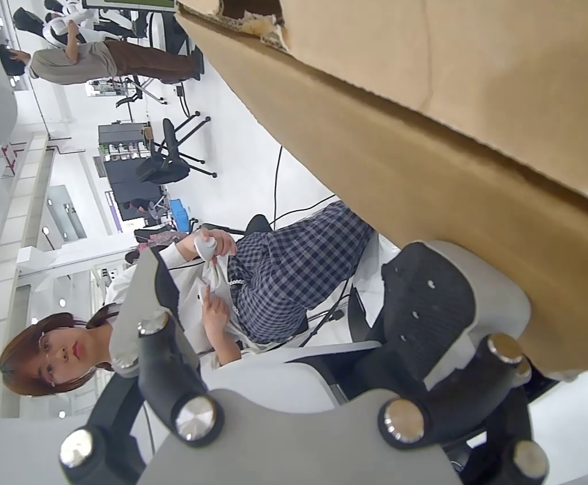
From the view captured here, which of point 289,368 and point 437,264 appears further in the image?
point 289,368

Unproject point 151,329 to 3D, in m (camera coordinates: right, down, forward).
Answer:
(-0.042, 0.025, 0.081)

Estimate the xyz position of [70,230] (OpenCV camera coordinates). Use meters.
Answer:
(-4.142, -0.214, 5.111)

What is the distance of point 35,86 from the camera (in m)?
4.335

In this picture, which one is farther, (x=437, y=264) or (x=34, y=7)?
(x=34, y=7)

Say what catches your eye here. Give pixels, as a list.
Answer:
- cardboard (471, 167)

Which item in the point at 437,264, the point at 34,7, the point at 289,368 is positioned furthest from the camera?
the point at 34,7

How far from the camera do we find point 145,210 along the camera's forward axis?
436.7 cm

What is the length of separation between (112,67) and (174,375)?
2804 millimetres

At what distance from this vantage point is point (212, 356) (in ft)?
2.891

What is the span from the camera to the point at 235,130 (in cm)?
220.4

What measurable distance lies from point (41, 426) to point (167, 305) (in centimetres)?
25.0

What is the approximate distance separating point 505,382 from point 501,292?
2.3cm

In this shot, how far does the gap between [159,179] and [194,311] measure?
2421mm

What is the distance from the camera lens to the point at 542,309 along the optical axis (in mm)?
72

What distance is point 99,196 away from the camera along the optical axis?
5154 millimetres

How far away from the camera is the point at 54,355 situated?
0.702 m

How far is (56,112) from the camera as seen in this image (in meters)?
4.655
